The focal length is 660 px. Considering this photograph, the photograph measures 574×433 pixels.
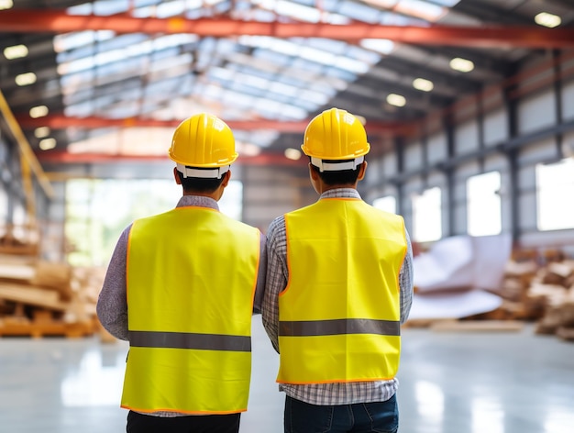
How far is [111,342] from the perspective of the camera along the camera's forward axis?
34.4ft

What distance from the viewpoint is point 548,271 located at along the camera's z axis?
14.5 metres

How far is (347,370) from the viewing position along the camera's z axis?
7.01 feet

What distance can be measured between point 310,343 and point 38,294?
10.1 meters

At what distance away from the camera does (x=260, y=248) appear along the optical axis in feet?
7.38

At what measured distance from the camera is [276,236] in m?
2.24

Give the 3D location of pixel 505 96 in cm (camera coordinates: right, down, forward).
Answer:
(690, -377, 2080)

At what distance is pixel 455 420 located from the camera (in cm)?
524

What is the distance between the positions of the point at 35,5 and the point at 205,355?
1651cm

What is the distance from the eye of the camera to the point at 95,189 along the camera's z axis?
33.2 metres

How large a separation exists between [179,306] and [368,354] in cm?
64

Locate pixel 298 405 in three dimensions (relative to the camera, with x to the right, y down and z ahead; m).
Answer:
(0.04, 0.62, 2.17)

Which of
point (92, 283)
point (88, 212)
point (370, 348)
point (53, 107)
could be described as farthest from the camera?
point (88, 212)

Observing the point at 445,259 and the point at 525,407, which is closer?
the point at 525,407

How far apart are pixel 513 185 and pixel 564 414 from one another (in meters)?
15.6

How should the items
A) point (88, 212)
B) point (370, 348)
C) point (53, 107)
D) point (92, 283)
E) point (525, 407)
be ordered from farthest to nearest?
point (88, 212) > point (53, 107) > point (92, 283) > point (525, 407) > point (370, 348)

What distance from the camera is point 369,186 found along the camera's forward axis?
31312 millimetres

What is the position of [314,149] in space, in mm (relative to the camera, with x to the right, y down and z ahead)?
(97, -241, 2359)

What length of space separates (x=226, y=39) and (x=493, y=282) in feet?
45.2

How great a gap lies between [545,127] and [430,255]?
6696mm

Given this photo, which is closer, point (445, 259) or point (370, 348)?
point (370, 348)

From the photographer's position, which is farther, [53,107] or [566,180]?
[53,107]

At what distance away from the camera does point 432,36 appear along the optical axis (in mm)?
16156
